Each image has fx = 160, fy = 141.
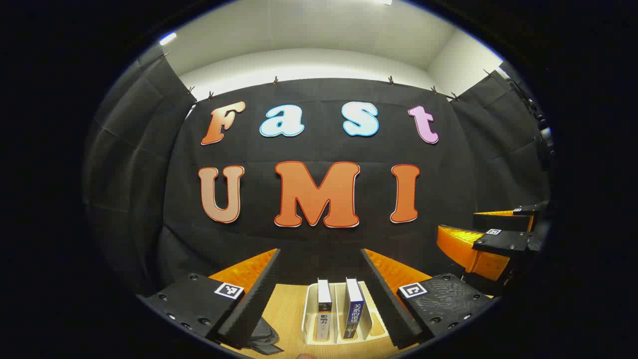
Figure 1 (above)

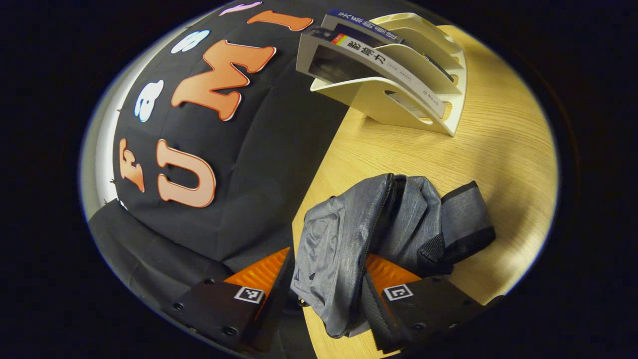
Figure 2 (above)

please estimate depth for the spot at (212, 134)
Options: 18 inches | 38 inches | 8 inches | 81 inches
18 inches
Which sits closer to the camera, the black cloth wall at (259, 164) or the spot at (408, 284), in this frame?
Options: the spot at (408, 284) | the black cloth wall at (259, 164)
the spot at (408, 284)
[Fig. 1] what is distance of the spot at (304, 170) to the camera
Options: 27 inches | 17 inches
27 inches
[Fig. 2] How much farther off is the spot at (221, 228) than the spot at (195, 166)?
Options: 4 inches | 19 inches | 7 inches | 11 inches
7 inches
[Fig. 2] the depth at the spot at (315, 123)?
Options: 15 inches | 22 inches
22 inches
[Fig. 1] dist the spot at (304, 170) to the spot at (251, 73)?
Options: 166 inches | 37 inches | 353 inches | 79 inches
37 inches
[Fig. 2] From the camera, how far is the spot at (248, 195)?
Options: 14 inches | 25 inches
25 inches
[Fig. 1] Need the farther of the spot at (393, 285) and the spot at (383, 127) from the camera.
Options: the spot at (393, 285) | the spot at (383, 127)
the spot at (383, 127)
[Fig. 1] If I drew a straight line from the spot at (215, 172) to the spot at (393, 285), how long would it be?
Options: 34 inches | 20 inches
34 inches
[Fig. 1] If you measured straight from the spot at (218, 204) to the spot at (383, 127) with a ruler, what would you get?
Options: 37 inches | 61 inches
37 inches
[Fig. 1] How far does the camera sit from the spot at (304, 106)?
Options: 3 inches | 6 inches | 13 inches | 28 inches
28 inches
